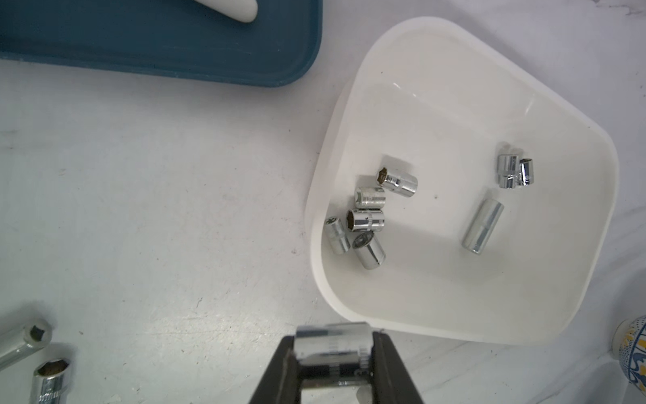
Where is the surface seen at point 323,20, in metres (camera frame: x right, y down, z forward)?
(0.001, -0.115, 0.180)

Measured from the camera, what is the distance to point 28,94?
0.461ft

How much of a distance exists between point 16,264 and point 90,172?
0.060 meters

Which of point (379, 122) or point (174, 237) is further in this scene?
point (379, 122)

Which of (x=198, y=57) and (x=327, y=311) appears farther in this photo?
(x=327, y=311)

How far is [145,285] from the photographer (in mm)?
176

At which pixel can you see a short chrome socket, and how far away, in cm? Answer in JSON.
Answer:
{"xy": [331, 344], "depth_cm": 8.1}

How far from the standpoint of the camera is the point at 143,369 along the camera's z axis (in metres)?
0.186

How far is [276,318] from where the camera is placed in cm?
21.0

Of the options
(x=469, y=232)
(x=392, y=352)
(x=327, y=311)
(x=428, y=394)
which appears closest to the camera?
(x=392, y=352)

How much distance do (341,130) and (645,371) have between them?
1.589 ft

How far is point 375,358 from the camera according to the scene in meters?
0.082

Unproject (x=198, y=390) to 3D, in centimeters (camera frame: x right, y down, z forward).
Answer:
(-8.9, 12.6, 20.1)

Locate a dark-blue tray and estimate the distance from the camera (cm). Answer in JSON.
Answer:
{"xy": [139, 32], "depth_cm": 14.9}

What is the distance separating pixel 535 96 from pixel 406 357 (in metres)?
0.227

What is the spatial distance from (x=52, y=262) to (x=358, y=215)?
187 mm

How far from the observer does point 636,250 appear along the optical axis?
1.185 feet

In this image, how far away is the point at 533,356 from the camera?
327 millimetres

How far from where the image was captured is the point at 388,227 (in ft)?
0.733

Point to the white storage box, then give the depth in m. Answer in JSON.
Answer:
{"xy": [347, 115], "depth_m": 0.133}
